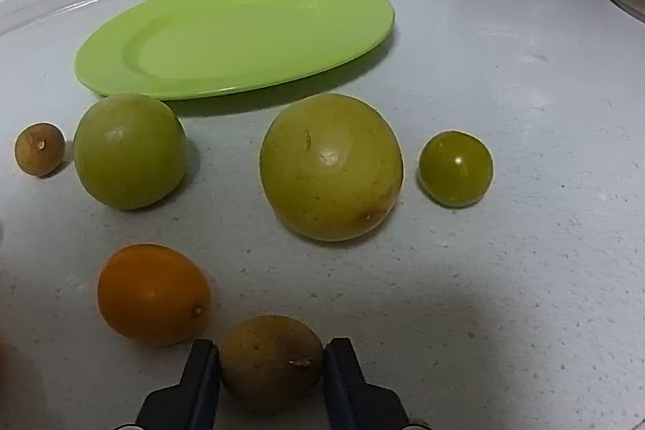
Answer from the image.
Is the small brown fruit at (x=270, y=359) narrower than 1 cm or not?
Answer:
No
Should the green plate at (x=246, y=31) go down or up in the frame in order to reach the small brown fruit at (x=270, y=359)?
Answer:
down
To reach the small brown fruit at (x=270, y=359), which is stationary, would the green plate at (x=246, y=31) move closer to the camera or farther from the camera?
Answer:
closer
